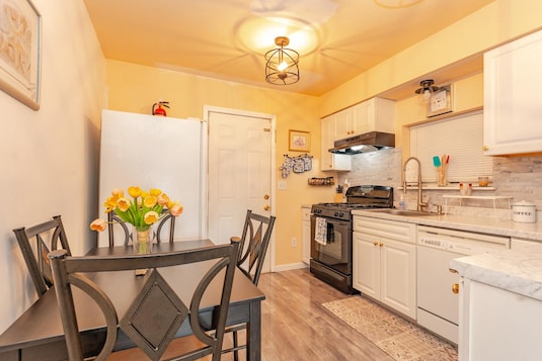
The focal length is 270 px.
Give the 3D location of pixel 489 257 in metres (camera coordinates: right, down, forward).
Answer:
(0.72, 0.25, 0.83)

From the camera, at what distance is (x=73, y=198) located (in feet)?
6.50

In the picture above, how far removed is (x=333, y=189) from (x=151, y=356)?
3.58 meters

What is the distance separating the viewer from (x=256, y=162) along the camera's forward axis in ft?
11.9

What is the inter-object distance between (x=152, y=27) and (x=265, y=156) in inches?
72.9

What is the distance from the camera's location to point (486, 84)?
1867 millimetres

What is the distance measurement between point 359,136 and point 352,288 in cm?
175

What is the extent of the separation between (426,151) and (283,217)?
1.97 metres

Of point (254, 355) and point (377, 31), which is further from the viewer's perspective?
point (377, 31)

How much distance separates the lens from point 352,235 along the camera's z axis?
2.83 m

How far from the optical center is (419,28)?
223cm

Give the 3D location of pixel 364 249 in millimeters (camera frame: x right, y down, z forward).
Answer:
(954, 698, 2665)

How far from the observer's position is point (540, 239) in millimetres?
1362

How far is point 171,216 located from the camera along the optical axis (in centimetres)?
213

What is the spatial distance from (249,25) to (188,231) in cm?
187

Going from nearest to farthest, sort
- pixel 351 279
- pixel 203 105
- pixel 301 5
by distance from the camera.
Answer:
pixel 301 5
pixel 351 279
pixel 203 105

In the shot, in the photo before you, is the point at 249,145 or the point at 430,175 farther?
the point at 249,145

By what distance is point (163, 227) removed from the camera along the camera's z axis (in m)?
2.45

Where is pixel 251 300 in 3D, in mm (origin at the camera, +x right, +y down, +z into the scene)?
(-69, 464, 1040)

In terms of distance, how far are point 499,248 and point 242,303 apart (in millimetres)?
1593

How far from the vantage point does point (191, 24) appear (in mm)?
2376

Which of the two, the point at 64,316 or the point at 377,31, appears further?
the point at 377,31

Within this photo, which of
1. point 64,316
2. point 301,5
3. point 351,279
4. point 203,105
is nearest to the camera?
point 64,316
